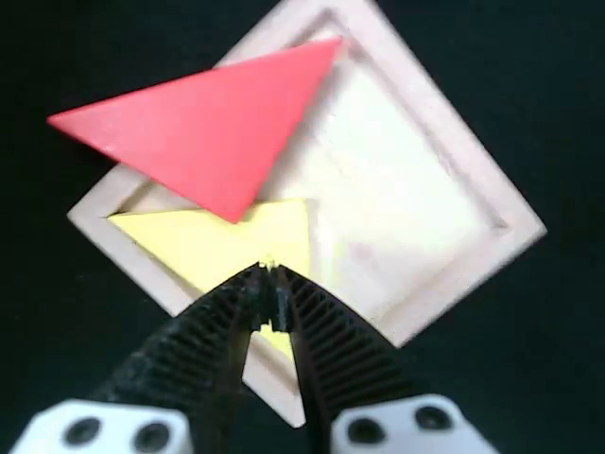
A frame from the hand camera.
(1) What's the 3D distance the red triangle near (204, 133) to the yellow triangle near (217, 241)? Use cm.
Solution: ~4.0 centimeters
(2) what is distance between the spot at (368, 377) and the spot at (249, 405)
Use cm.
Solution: ~10.5 centimeters
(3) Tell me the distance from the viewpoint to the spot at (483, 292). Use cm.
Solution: ~17.4 centimeters
